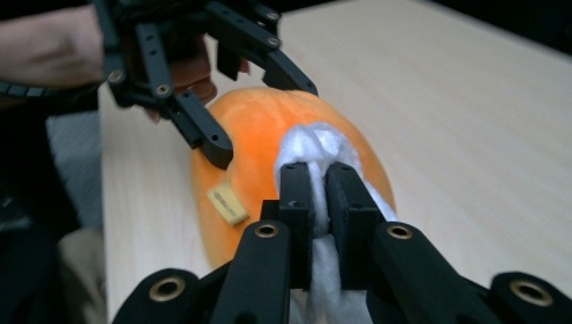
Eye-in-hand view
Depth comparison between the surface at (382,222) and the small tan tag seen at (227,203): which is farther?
small tan tag seen at (227,203)
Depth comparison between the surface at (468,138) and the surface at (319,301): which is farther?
surface at (468,138)
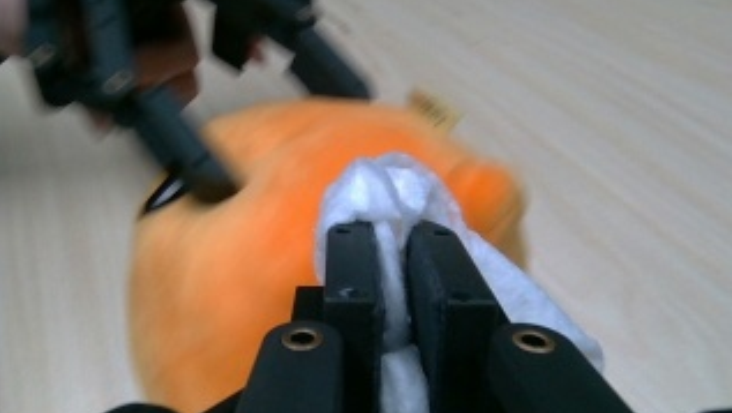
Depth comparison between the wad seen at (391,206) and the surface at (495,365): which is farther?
wad seen at (391,206)
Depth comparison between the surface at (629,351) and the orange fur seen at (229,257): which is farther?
surface at (629,351)
